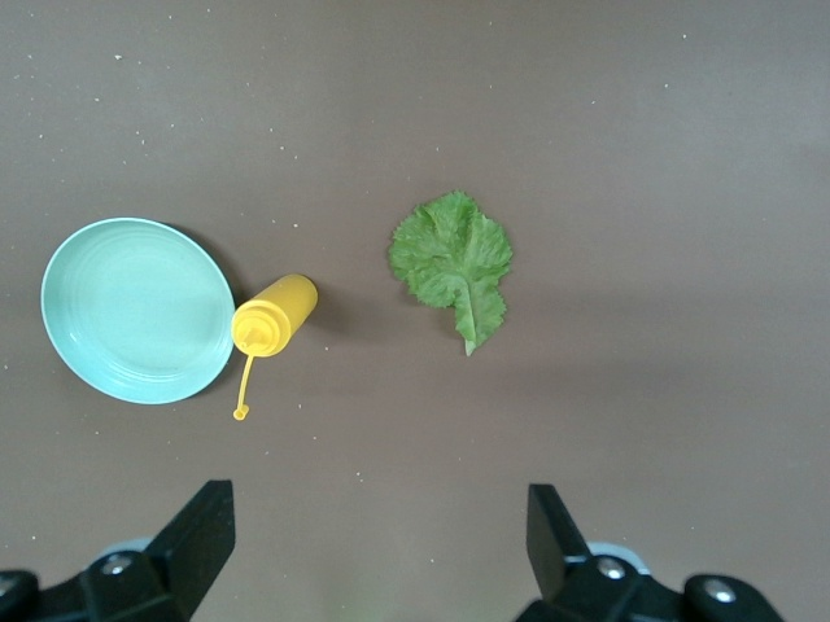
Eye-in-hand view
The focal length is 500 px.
Relative to the gripper, the green lettuce leaf is on the right.
For alignment with the yellow squeeze bottle, the direction of travel is left.
Moving straight along its axis, the tool tip reaches the level of the green lettuce leaf after 14 inches.
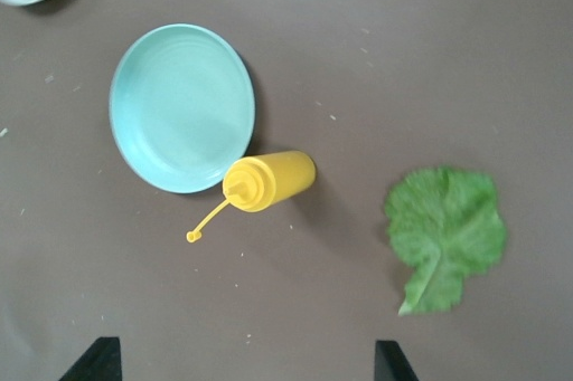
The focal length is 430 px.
Relative to the gripper, the mint-green plate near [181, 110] is on the left.
Moving straight along its axis, the tool tip reaches the level of the yellow squeeze bottle after 8 inches.
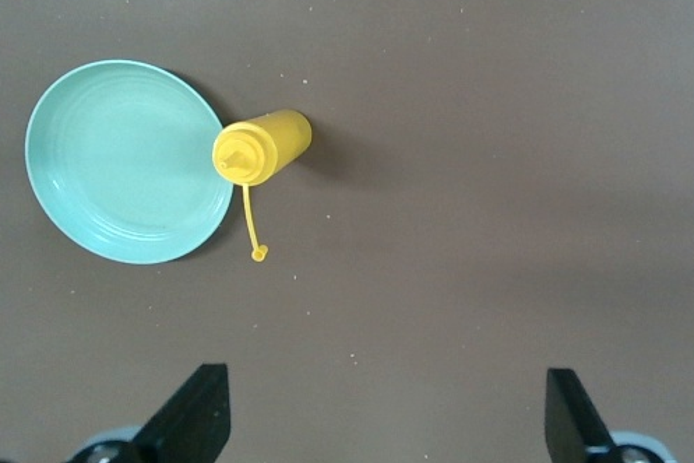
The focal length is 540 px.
Relative to the gripper, the yellow squeeze bottle is on the left.
Moving straight along its axis, the tool tip reaches the level of the yellow squeeze bottle after 9 inches.
